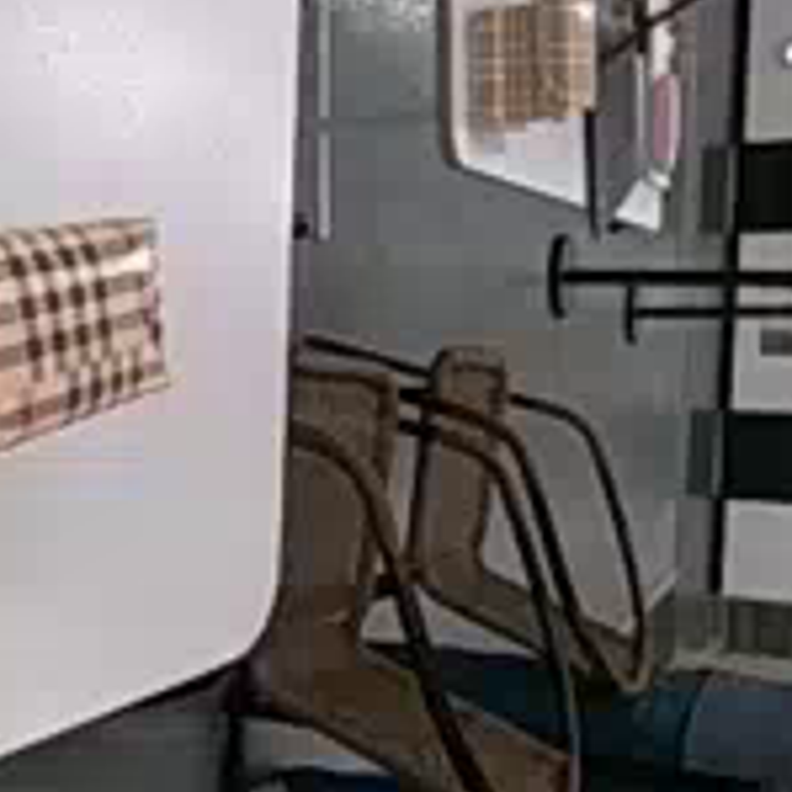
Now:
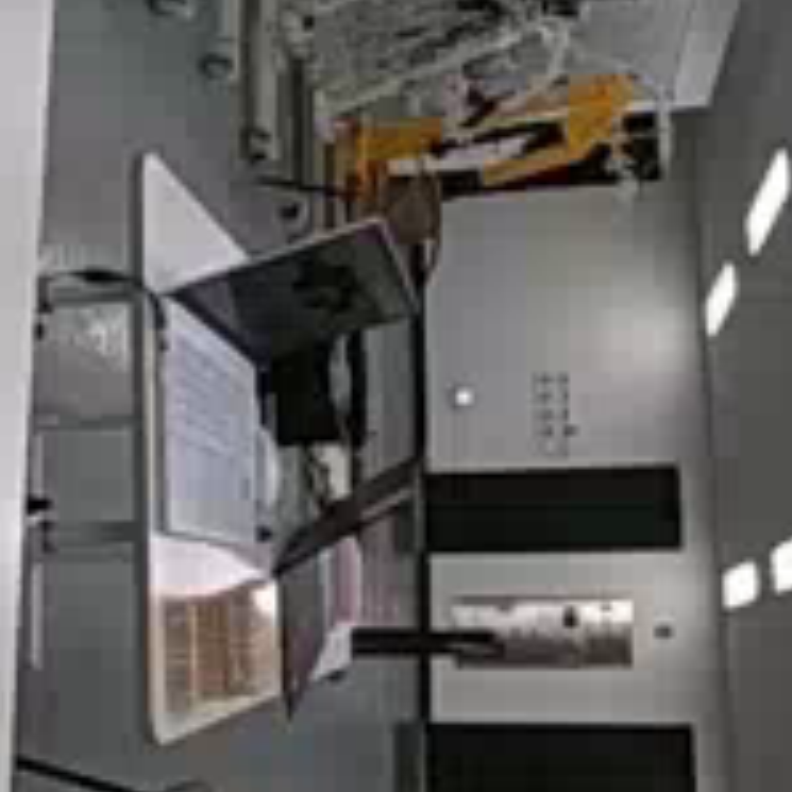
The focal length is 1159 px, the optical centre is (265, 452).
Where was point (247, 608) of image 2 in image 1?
[562, 10]
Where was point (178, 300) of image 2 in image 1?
out of view
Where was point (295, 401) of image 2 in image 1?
out of view
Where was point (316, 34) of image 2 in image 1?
out of view
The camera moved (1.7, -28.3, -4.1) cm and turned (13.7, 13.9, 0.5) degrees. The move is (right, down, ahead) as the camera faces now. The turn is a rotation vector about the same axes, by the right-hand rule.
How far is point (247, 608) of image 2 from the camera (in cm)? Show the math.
In image 1: (562, 10)
Lens distortion: small
Without the rotation = (562, 10) rotated by (-13.7, -13.9, -0.5) degrees = (263, 314)
Shift in y = 314 − 608 = -294 px
Pixels from centre = 314 − 452 = -138 px
Depth = (focal length × move down − pixels from centre × move ahead) ÷ shift = (1159 × (-28.3) − (-138) × (-4.1)) ÷ (-294) = (-32799.7 − 565.8) ÷ (-294) = -33365.5 ÷ (-294) = 113.5 cm
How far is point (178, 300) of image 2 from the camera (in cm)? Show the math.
In image 1: out of view, so can't triangulate
Estimated depth ≈ 118.0 cm
